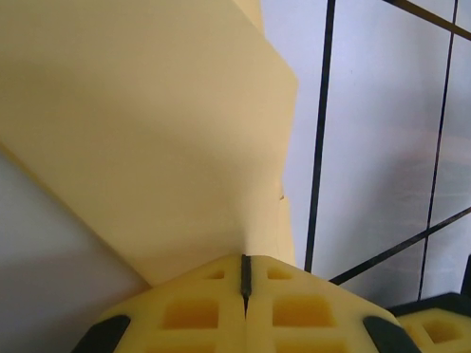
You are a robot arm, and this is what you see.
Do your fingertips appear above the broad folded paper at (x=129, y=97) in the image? No
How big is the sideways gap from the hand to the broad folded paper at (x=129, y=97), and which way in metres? Left 0.022 meters
